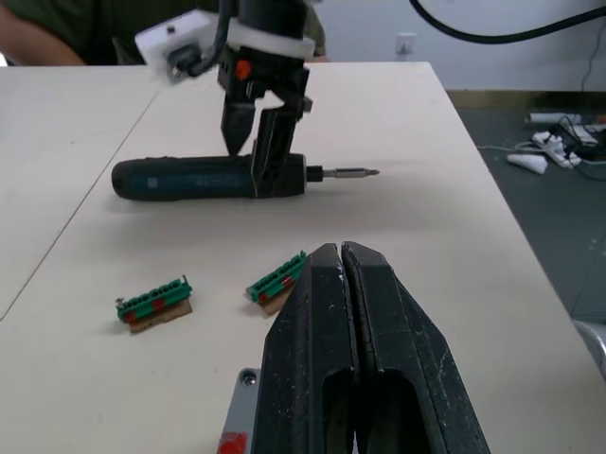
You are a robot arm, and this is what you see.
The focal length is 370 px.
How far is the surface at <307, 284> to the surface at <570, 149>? Approximately 163.8 cm
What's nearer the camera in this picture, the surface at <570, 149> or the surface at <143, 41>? The surface at <143, 41>
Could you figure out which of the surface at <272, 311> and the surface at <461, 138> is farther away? The surface at <461, 138>
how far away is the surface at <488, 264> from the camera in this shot Approximately 27.8 cm
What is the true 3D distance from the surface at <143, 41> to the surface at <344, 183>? Approximately 19.9 cm
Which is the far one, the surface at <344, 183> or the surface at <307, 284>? The surface at <344, 183>
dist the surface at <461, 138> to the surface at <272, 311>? Approximately 30.4 cm
